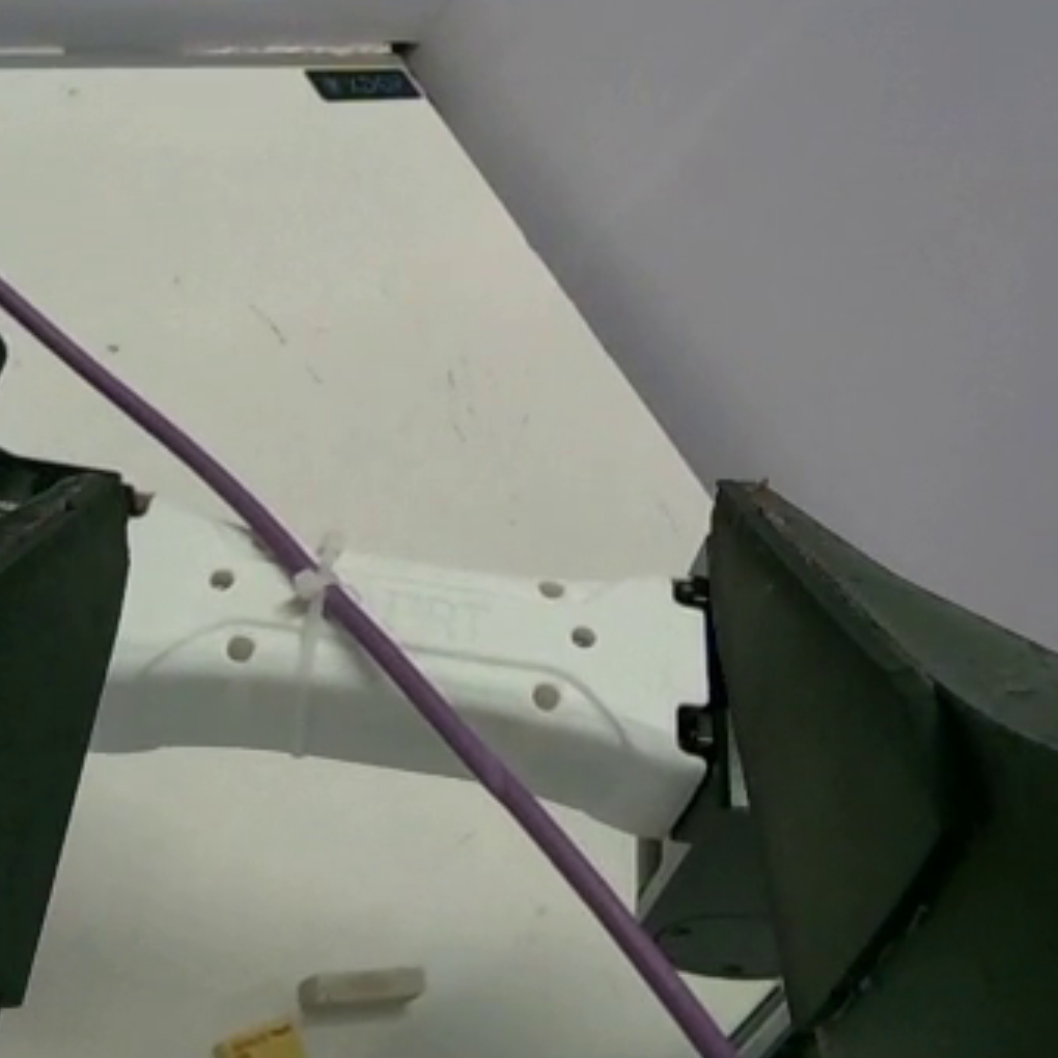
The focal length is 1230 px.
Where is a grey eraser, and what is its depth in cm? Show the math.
Pixel: (387, 984)
Edges: (299, 994), (423, 984)
Size in pixels = √((423 − 299)² + (994 − 984)²) = 124 px
Physical size ≈ 5.7 cm
Distance = focal length × physical size ÷ size in pixels = 1230 × 5.7 ÷ 124 = 56.5 cm
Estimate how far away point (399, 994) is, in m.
0.539
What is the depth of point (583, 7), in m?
0.950
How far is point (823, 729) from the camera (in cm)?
10.2
